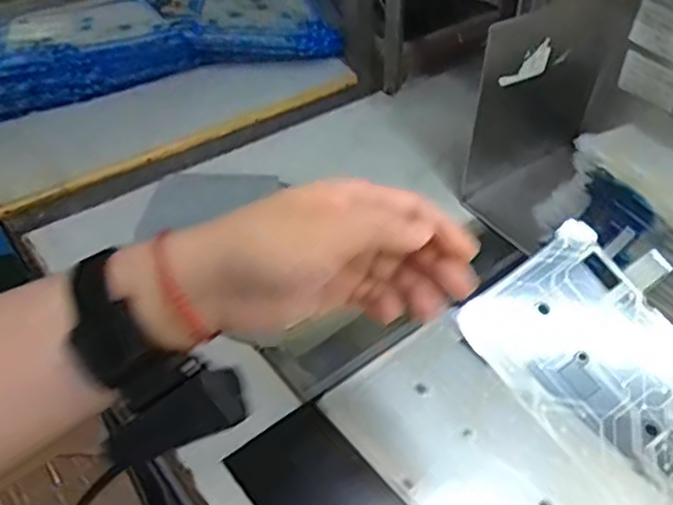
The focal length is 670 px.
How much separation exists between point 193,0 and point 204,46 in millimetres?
64

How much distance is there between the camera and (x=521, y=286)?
49.2 cm

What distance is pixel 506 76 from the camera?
0.53 meters

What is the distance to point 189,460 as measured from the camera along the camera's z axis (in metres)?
0.42

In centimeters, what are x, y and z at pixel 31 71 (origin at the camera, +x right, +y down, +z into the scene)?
(-28.0, -16.8, 64.0)

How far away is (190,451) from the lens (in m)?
0.43

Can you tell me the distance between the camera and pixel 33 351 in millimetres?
344

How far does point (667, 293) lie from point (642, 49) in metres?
0.23

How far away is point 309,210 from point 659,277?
0.29m

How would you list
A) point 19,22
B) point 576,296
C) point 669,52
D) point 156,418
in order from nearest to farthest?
point 156,418 → point 576,296 → point 669,52 → point 19,22

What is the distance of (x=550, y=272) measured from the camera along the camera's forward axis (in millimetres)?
490

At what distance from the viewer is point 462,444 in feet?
1.41

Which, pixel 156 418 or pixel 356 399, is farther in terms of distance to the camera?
pixel 356 399

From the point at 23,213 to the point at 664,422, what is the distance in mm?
525

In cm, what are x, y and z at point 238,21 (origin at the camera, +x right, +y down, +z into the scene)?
(-10.5, -25.3, 72.9)

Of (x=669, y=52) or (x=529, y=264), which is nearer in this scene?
(x=529, y=264)

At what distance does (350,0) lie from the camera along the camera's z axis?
2.333 ft

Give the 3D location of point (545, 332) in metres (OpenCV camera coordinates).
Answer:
(0.152, 0.058, 0.475)

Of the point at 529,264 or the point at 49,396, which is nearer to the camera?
the point at 49,396

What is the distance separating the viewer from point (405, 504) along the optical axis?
402 mm

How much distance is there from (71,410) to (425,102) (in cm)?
49.4

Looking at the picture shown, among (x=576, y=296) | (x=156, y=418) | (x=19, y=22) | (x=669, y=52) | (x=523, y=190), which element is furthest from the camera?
(x=19, y=22)

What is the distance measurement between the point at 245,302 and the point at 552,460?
0.23 meters
